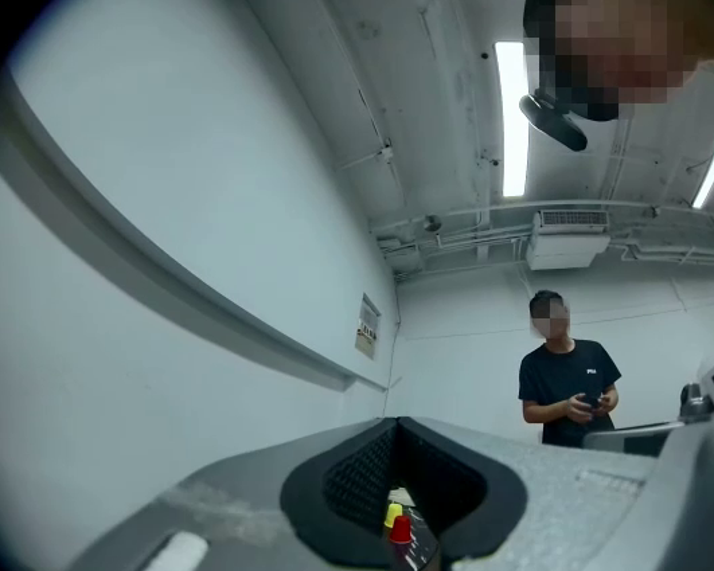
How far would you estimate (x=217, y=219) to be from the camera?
0.78m

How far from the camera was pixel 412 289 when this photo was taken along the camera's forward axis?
2.77 m

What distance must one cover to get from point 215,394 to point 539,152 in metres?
3.00

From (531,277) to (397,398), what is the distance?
225.1 centimetres

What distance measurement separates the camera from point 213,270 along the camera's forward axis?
739 mm

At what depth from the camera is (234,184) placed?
0.86 metres

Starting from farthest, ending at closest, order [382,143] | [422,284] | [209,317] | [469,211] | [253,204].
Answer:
[422,284], [469,211], [382,143], [253,204], [209,317]

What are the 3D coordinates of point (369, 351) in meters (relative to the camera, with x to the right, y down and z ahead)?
(0.108, 0.637, 1.884)

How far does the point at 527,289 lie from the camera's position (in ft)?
6.34

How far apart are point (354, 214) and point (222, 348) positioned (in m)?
1.60

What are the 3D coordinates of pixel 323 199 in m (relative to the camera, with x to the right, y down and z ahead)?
(-0.262, -0.652, 1.515)

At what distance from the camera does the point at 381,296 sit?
2275mm

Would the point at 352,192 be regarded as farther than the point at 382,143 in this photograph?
Yes

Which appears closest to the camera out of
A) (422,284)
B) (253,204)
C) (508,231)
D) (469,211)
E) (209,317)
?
(209,317)

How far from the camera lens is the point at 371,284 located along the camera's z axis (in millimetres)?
2093

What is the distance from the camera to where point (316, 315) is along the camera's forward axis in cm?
125.2

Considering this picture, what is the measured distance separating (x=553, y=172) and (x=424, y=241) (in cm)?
162.7

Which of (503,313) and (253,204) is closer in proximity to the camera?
(253,204)

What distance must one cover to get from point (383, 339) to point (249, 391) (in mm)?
1512

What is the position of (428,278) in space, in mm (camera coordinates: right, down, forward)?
(997, -109, 2742)

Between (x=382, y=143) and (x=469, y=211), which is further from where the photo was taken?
(x=469, y=211)

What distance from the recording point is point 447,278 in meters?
2.60

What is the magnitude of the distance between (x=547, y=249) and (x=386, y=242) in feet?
6.08
